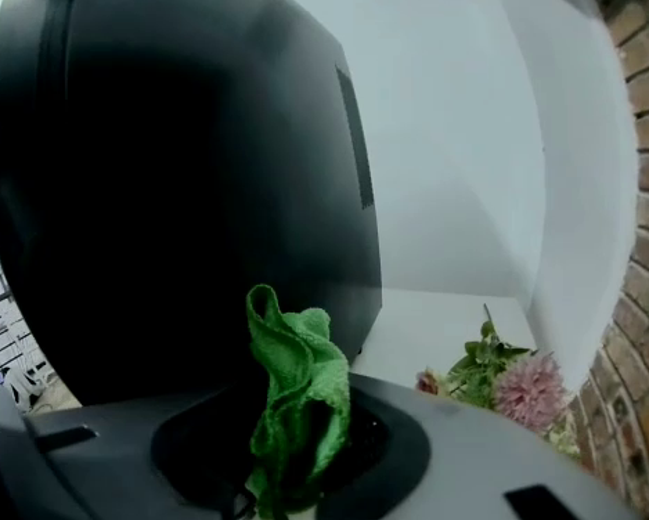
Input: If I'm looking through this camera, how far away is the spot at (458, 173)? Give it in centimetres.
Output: I'd say 45.1cm.
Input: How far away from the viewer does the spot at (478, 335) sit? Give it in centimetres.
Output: 29.7cm or so.
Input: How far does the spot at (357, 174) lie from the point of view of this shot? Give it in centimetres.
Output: It's roughly 26.3cm from the lens.
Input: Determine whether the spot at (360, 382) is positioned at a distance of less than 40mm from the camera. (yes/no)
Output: No.
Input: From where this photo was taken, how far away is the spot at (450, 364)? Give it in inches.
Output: I'd say 10.0in.
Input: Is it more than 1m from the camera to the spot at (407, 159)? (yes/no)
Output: No.
